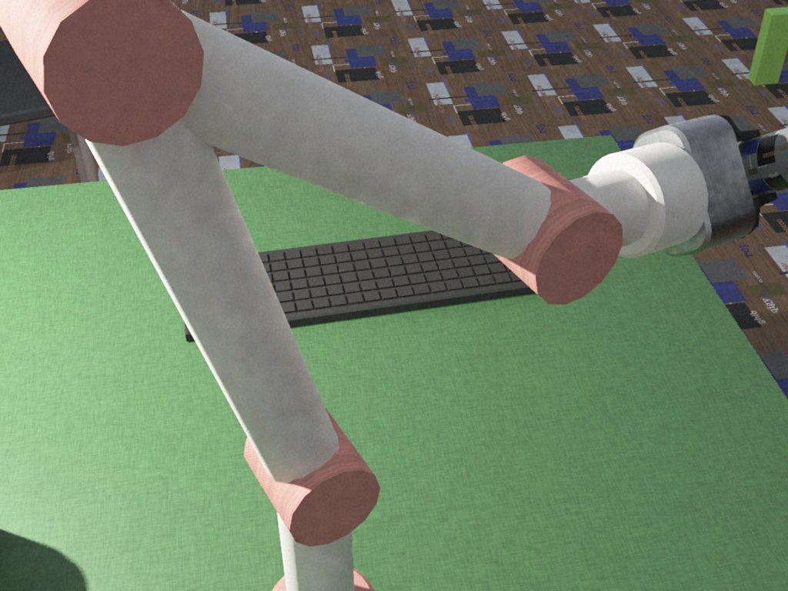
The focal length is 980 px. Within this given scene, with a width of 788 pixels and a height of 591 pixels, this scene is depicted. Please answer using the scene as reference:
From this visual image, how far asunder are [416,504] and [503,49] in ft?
9.626

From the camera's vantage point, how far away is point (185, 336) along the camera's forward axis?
1056 millimetres

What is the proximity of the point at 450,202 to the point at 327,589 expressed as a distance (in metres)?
0.329

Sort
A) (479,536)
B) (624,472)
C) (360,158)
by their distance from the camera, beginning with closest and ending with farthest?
(360,158) < (479,536) < (624,472)

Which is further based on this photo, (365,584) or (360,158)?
(365,584)

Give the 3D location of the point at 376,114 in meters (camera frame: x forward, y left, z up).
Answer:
(0.503, 0.009, 0.093)

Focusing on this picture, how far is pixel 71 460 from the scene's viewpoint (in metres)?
0.934

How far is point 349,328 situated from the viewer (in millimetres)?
1079

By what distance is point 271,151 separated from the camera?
47.2cm

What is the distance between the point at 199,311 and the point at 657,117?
9.576 feet

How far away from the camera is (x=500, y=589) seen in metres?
0.825

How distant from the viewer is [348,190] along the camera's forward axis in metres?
0.511

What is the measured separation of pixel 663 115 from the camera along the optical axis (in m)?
3.215

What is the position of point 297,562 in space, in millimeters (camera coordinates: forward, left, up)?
(699, 69, -190)

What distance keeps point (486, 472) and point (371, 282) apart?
28.7 cm

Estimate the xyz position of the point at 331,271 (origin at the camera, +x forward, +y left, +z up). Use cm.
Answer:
(113.1, 7.2, 2.8)

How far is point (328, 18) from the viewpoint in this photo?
379.8 centimetres

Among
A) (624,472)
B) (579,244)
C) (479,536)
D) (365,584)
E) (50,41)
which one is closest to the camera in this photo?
(50,41)

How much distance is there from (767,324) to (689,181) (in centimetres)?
191.9

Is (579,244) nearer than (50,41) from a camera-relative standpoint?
No

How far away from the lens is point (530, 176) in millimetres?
612

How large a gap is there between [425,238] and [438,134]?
63.5 centimetres

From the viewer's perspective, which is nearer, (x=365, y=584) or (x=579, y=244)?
(x=579, y=244)
